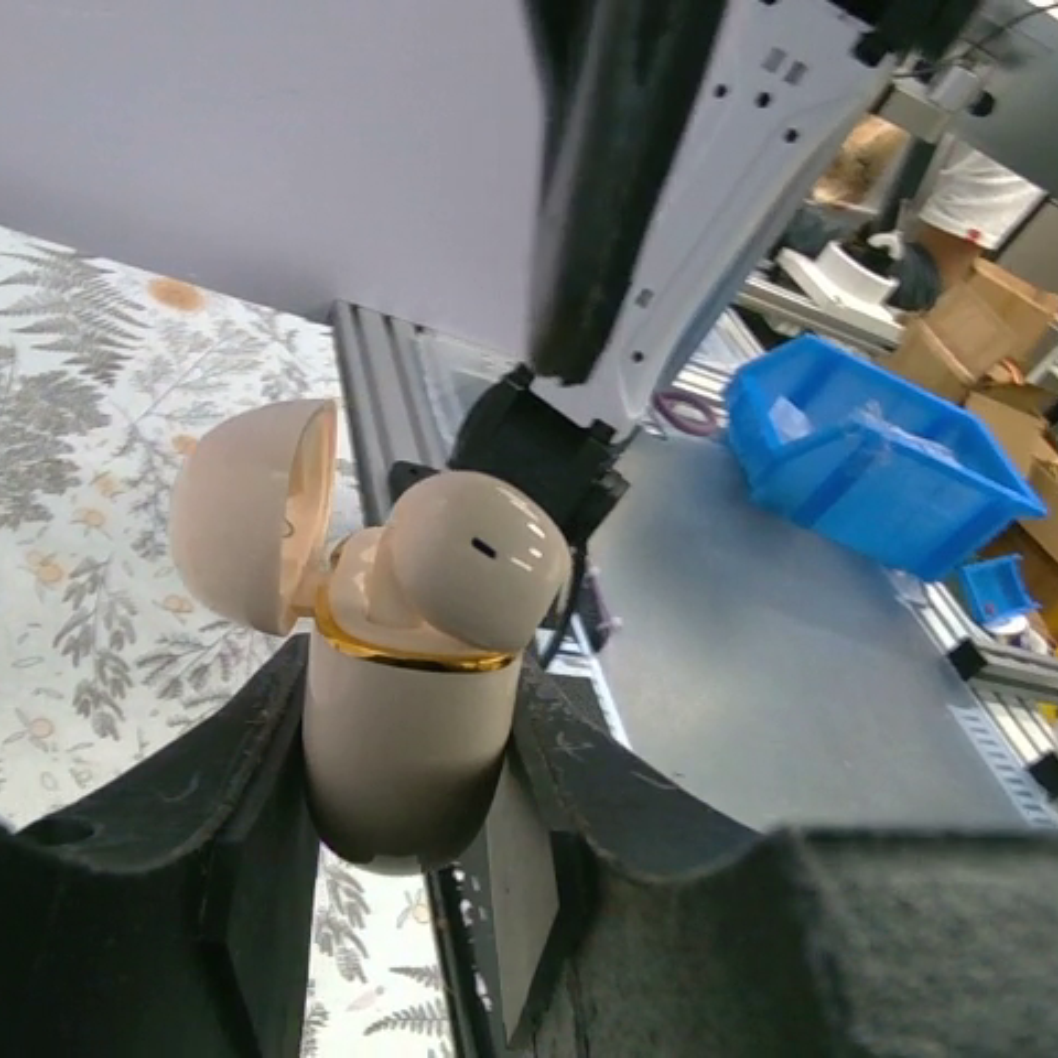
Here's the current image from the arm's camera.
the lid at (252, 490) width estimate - 15 mm
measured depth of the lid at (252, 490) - 93 mm
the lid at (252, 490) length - 23 mm
